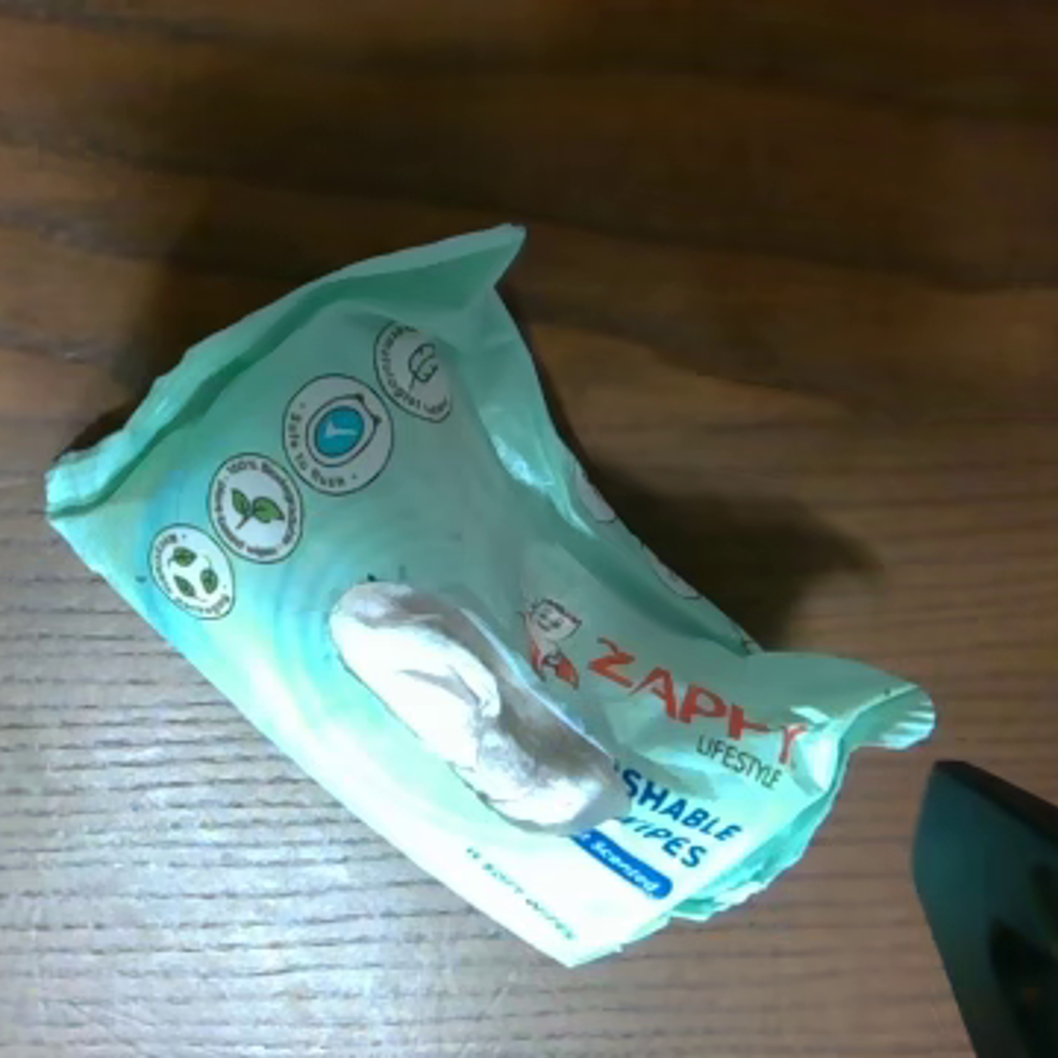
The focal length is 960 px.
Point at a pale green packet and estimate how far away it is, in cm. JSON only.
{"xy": [339, 454], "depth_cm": 11.7}
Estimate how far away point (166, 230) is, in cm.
14.4
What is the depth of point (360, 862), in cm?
16.5
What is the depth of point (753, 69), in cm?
14.5
